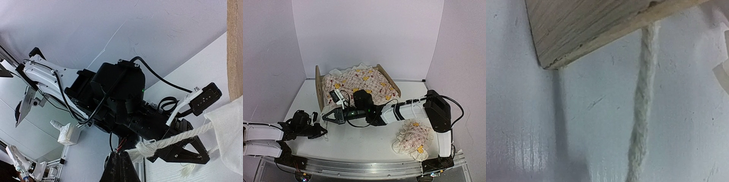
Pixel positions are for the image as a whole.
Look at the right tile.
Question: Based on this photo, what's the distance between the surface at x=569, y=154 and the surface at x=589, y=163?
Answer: around 1.4 centimetres

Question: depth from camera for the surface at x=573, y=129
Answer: around 11.5 centimetres

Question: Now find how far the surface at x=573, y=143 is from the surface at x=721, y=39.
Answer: around 20.7 centimetres

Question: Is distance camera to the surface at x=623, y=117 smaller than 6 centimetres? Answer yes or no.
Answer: no

